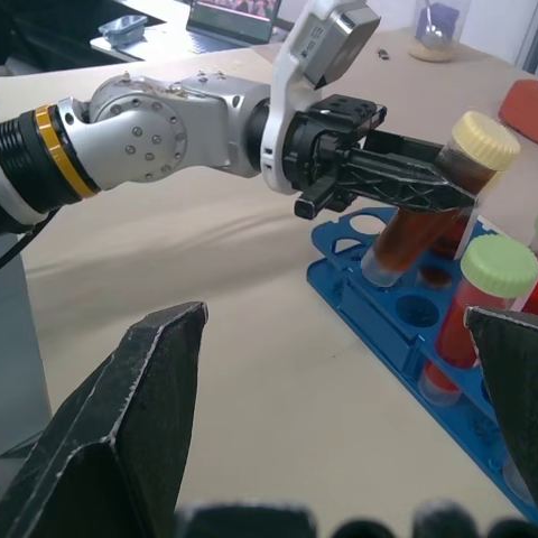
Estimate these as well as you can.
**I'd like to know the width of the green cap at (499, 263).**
32 mm

